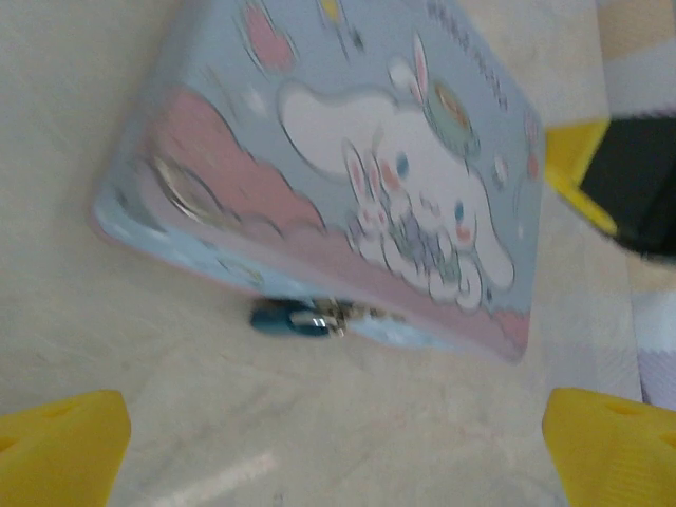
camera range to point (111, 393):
3.5 in
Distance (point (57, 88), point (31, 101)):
0.4 in
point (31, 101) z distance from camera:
5.2 in
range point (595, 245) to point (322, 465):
17.6 in
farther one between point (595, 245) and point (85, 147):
Point (595, 245)
